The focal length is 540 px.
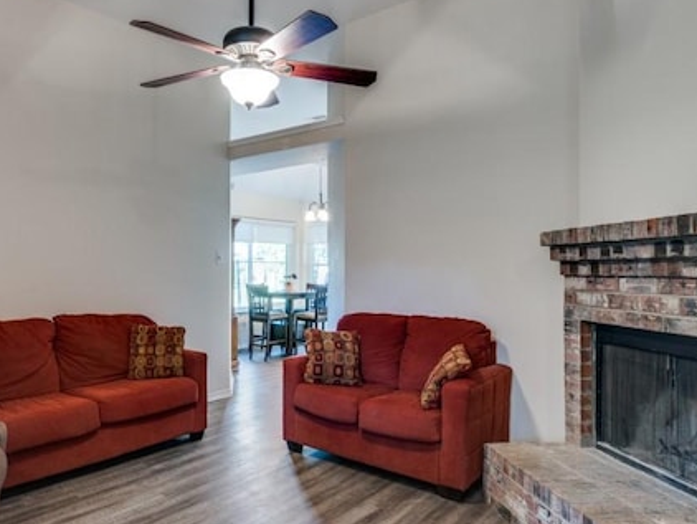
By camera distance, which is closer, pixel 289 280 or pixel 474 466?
pixel 474 466

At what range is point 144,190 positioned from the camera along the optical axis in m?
4.46

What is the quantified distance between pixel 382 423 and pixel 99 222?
269 cm

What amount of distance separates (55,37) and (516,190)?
11.4 feet

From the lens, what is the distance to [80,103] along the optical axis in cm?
398

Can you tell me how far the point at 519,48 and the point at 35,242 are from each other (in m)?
3.62

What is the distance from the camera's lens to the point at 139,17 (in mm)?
4296

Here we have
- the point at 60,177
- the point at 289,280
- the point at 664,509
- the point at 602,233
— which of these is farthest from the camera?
the point at 289,280

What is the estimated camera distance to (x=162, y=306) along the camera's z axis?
15.0 ft

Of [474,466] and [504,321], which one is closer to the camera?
[474,466]

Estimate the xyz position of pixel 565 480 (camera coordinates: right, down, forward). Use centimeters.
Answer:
(99, 102, 257)

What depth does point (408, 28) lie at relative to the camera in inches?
172

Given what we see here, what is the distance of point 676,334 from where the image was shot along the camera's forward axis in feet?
8.37

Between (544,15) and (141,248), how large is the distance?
3.41m

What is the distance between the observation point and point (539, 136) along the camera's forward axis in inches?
149

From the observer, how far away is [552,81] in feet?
12.2

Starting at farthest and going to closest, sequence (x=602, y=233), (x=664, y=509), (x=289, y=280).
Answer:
(x=289, y=280)
(x=602, y=233)
(x=664, y=509)

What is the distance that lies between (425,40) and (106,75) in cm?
250

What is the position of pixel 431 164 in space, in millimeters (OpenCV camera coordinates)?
(610, -728, 4241)

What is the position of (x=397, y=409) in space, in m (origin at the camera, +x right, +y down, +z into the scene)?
(0.27, 0.85, 3.10)

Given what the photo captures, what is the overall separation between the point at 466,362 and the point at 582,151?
1.38m

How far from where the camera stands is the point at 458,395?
9.59 ft
